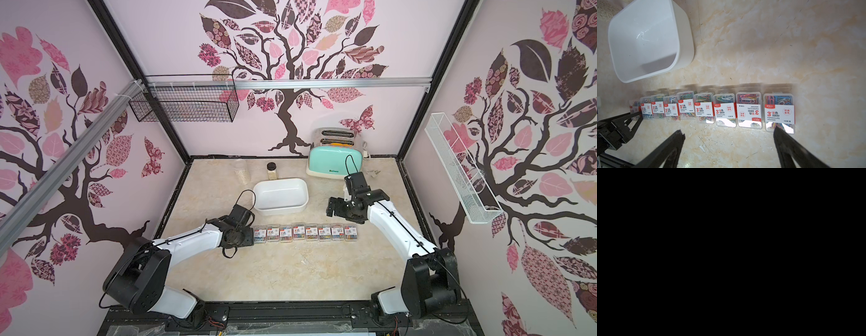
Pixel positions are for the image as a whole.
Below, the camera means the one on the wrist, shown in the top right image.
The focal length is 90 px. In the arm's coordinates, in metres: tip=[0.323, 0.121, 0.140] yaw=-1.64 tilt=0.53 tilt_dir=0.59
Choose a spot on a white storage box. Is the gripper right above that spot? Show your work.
White storage box: at (684, 43)
Going straight down, the gripper lands at: (746, 105)
Gap right in the picture ≈ -0.132 m
Gap up in the picture ≈ 0.121 m
Picture right, in the arm's axes = (cos(yaw), sin(yaw)) = (cos(-1.64), sin(-1.64)) = (-0.069, -0.998)
Picture up, in the arm's axes = (-sin(yaw), cos(yaw)) = (0.998, -0.069)
Move = gap right × picture right + gap up × picture up = -0.132 × (-0.069, -0.998) + 0.121 × (0.998, -0.069) = (0.130, 0.123) m
Goal = tip + move = (0.323, 0.121) + (0.130, 0.123) = (0.453, 0.244) m
Length of the move = √(0.130² + 0.123²) = 0.179 m
Lined up (within 0.02 m)? 0.179 ≥ 0.02, so no
